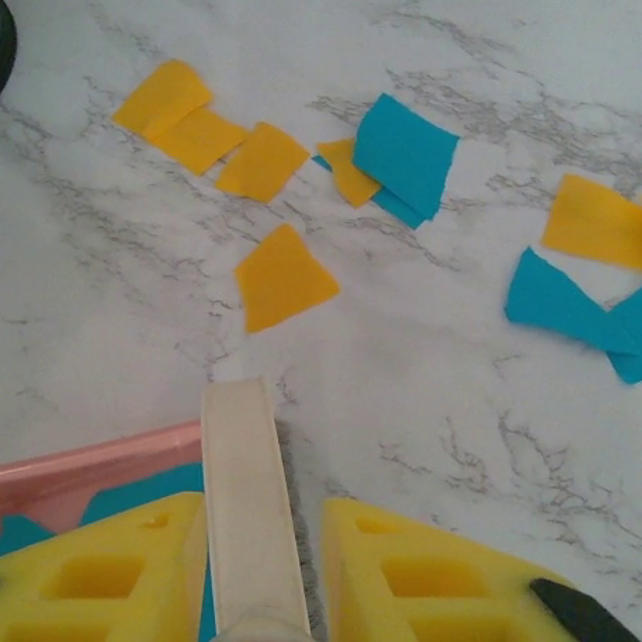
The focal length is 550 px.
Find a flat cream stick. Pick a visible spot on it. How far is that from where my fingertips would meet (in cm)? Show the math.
Where the fingertips would meet: at (264, 522), depth ≈ 9.3 cm
Flat cream stick: at (250, 488), depth ≈ 8.7 cm
Forward = object depth - fingertip depth = 8.7 - 9.3 = -0.6 cm
Right of the fingertips ≈ -0.2 cm
Down from the fingertips ≈ -0.8 cm
Distance = √(forward² + right² + down²) = √((-0.6)² + (-0.2)² + (-0.8)²) = 1.0 cm
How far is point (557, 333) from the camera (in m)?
0.264
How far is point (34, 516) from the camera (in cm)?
24.3
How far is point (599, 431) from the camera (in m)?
0.242
